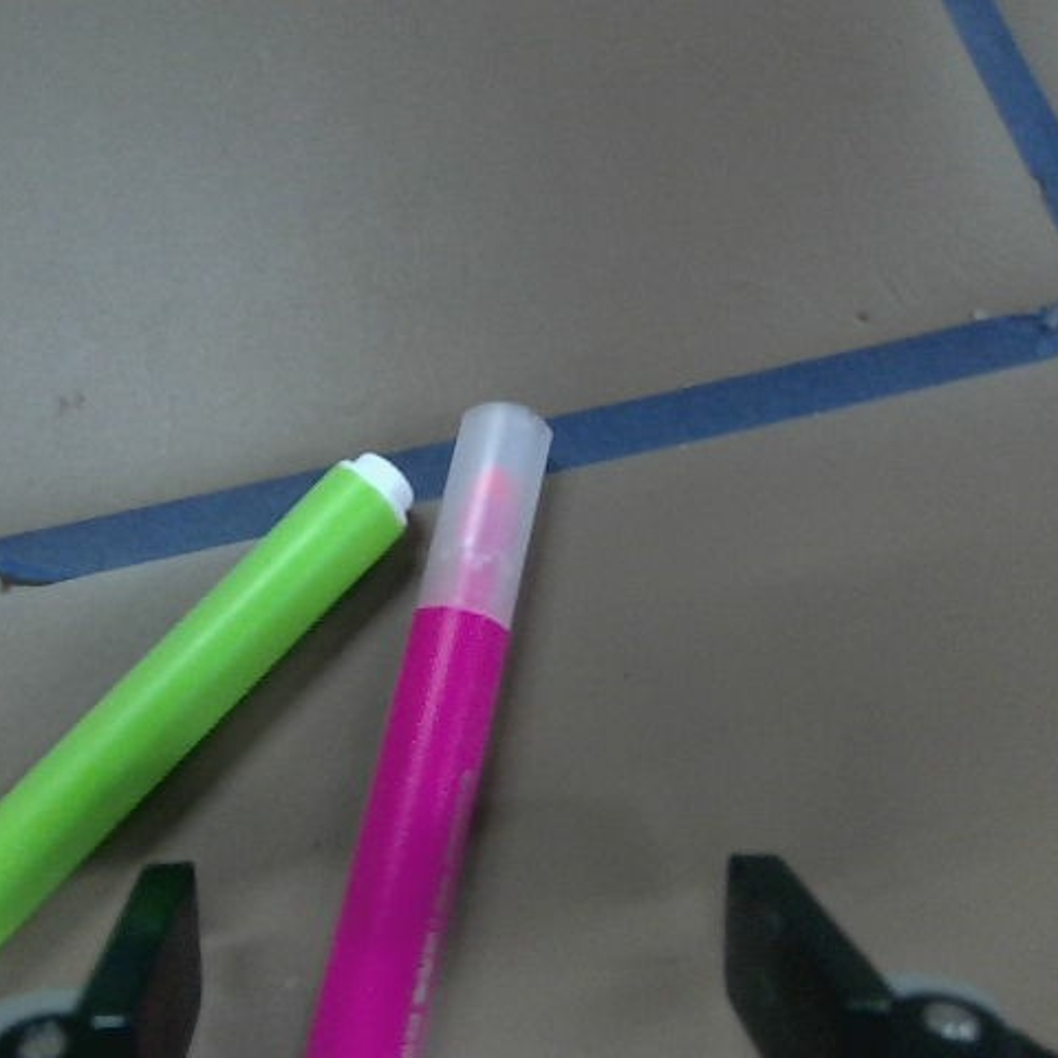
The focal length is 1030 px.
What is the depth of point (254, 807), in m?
0.163
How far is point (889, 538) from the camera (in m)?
0.171
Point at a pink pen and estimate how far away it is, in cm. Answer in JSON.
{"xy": [373, 1001], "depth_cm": 14.4}
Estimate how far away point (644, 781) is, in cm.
16.1
